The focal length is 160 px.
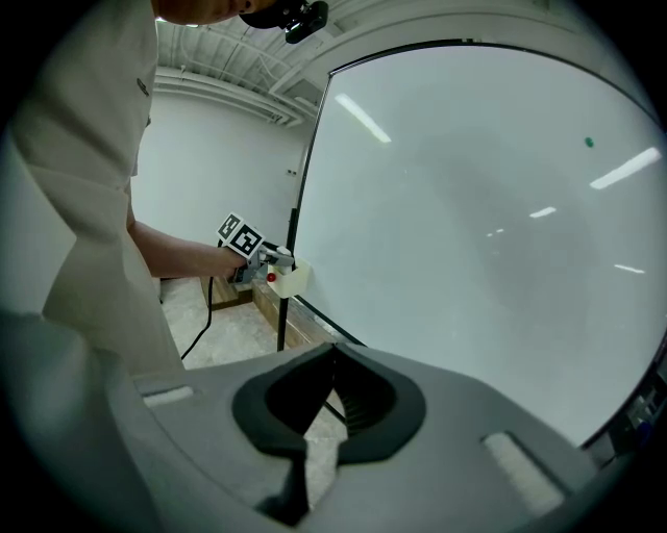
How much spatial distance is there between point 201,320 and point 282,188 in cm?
235.9

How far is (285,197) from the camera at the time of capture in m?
2.65

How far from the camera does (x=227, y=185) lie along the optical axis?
1.88m

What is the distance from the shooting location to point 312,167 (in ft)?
1.56

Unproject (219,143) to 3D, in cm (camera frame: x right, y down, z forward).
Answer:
(-158.8, -167.5, 153.7)

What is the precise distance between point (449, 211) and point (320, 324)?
124.7 cm

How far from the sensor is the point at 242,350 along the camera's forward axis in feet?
3.69

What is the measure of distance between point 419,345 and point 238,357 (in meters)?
1.35

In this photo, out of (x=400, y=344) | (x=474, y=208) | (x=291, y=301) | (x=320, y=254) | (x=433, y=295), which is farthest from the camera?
(x=291, y=301)

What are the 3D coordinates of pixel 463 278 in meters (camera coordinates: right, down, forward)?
(0.240, 0.026, 0.245)

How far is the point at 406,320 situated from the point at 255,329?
59.60 inches

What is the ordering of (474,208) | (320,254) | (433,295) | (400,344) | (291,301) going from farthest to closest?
(291,301), (320,254), (400,344), (433,295), (474,208)

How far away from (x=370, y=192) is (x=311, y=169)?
10.05 inches

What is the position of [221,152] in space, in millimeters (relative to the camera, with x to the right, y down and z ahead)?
(-1575, -1562, 1618)

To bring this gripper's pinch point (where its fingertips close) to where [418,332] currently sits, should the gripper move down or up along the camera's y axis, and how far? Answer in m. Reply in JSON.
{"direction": "down", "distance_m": 0.098}

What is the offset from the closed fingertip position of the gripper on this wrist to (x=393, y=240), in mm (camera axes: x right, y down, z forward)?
(137, -105, 226)

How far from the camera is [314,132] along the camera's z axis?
0.46 metres

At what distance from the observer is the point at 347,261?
0.42m

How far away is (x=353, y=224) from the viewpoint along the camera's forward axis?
39.6 cm

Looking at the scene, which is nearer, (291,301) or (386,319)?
(386,319)

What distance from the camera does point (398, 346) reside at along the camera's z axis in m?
0.34

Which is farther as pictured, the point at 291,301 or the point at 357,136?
the point at 291,301

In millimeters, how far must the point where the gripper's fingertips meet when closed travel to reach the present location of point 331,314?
389

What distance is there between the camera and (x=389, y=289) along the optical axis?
349 mm

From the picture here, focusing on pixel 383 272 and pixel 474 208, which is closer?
pixel 474 208

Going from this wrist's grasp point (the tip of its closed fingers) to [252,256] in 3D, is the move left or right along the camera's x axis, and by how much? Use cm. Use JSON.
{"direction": "left", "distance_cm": 18.2}

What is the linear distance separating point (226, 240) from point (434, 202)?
42.4cm
